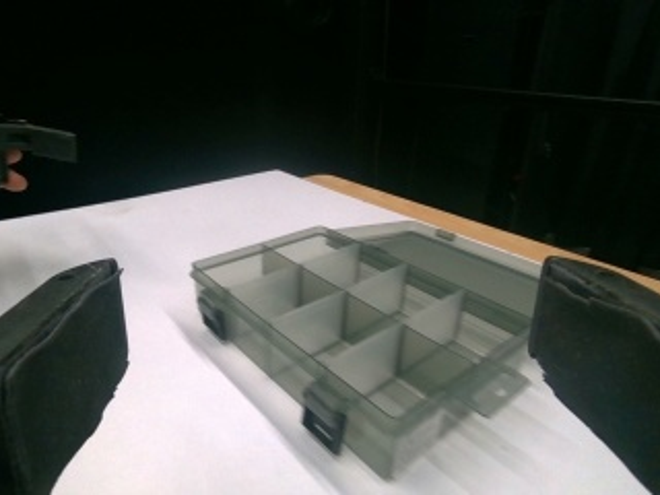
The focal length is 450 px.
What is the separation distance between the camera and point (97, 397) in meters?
0.076

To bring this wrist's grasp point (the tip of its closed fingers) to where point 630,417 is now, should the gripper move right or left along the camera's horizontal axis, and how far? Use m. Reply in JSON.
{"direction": "right", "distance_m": 0.049}

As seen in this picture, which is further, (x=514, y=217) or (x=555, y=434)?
(x=514, y=217)

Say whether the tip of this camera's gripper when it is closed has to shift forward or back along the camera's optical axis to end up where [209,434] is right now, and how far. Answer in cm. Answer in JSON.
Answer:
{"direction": "forward", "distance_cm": 11.9}

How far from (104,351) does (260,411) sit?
18.7 centimetres

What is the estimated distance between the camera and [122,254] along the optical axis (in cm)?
42.1

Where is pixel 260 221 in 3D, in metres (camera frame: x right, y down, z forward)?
(-0.081, -0.030, 0.515)

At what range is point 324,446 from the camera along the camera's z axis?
0.230 metres

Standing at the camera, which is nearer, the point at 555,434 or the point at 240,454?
the point at 240,454

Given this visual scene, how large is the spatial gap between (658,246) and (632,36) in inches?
29.92

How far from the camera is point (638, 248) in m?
1.816

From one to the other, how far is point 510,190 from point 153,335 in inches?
65.24

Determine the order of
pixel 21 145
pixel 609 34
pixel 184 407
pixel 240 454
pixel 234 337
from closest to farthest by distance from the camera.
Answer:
1. pixel 240 454
2. pixel 184 407
3. pixel 234 337
4. pixel 21 145
5. pixel 609 34

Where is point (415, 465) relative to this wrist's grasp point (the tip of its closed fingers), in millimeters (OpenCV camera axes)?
(44, 99, 112)

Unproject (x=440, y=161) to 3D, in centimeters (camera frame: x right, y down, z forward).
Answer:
(43.0, -33.8, 181.3)

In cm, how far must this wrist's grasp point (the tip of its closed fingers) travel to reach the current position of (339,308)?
19.0

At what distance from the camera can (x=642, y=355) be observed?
73 mm

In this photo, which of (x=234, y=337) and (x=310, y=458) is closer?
(x=310, y=458)

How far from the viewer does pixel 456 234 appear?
50.3 cm

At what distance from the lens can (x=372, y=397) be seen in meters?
0.265

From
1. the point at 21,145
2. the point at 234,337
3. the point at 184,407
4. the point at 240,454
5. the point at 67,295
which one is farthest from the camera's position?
the point at 21,145

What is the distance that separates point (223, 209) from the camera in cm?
54.9

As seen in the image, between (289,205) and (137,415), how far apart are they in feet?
1.190

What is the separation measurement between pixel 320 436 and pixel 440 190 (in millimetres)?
1717

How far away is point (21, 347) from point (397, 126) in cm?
184.4

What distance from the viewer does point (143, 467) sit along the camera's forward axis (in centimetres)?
21.0

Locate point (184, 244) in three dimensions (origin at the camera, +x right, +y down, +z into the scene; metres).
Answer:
(-0.149, -0.003, 0.447)
